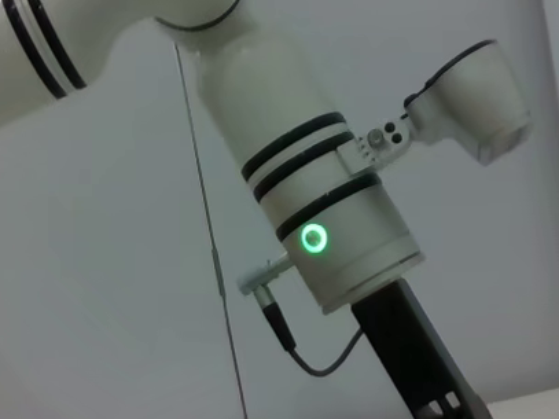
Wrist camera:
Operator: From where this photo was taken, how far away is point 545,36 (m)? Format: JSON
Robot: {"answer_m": 0.889}
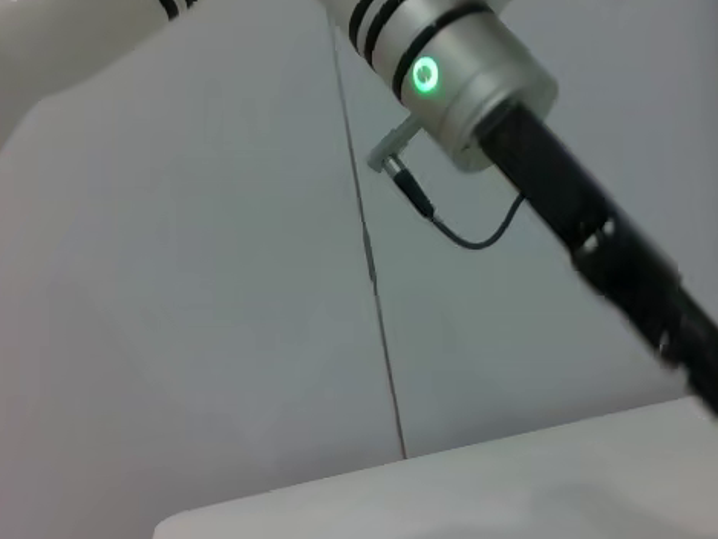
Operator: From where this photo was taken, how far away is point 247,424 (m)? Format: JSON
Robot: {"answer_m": 0.875}
